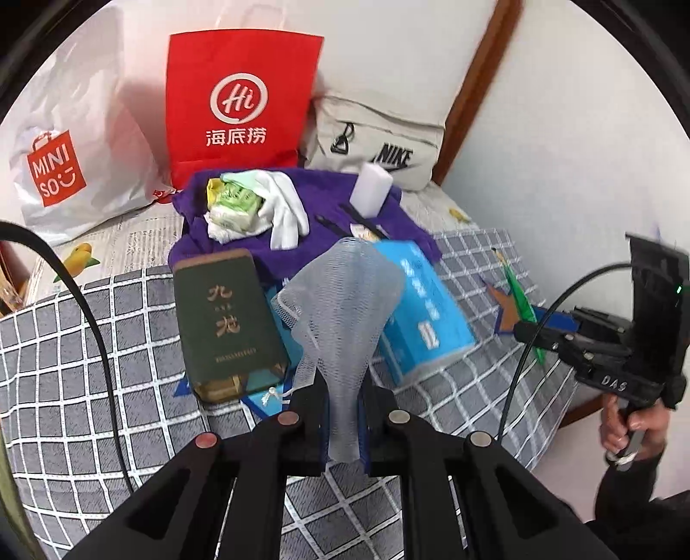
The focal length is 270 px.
Is pixel x=448, y=446 nearer than 4 inches to the camera or not? (Y/N)
Y
How far off is pixel x=520, y=410 from whoever took this picture? In inches, please. Use a full sentence.
The z-distance from the camera to pixel x=520, y=410 is 10.5 inches.
Next: pixel x=199, y=297 or pixel x=410, y=200, which is closer to the camera? Use a full sentence.
Of the two, pixel x=199, y=297 and pixel x=410, y=200, the one nearest the camera is pixel x=199, y=297.
Report the depth value at pixel x=506, y=219. In inches, please. Use a full sentence.
Pixel x=506, y=219 has a depth from the camera of 24.3 inches.
